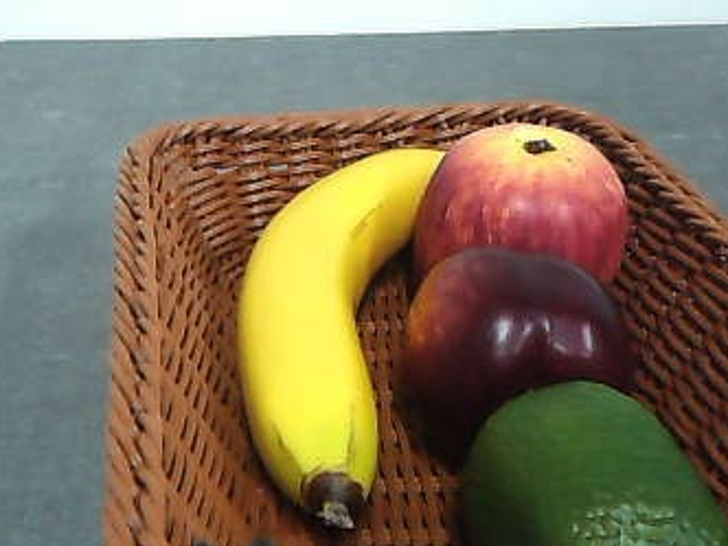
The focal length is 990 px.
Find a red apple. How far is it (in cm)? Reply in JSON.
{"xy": [527, 187], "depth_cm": 31.5}
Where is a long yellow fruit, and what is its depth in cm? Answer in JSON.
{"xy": [308, 387], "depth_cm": 27.3}
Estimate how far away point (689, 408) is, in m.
0.30
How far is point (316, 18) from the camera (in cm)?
68.1
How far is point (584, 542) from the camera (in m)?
0.22
